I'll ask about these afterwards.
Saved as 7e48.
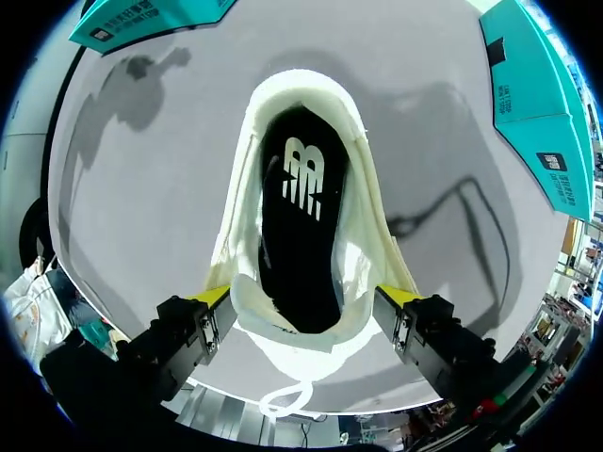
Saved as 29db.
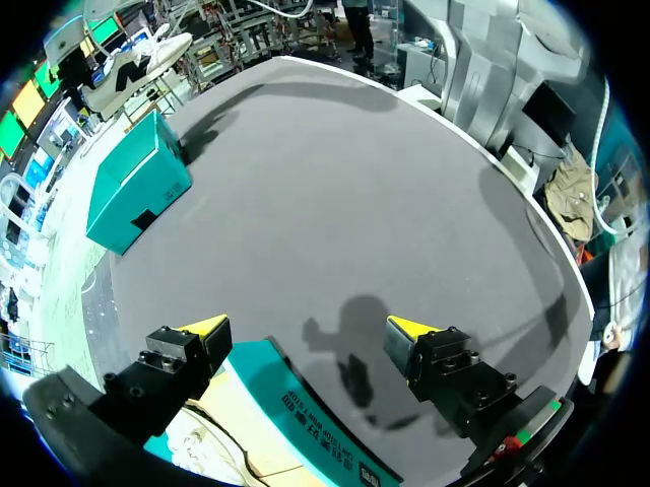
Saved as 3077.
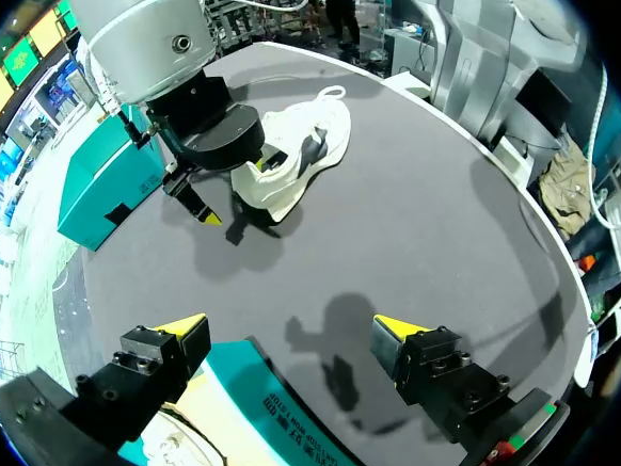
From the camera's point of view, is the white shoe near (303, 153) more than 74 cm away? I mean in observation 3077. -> No
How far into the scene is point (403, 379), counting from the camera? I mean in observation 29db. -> 25.0 cm.
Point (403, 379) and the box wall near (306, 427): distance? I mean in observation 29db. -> Around 16.0 cm.
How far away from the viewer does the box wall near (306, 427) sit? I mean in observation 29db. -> It's 17.0 cm away.
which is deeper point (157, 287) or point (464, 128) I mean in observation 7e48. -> Probably point (157, 287).
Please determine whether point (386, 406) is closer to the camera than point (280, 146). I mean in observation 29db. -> Yes
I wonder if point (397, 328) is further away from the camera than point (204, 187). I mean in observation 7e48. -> No
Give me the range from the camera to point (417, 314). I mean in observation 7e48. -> It's roughly 6.3 cm from the lens.
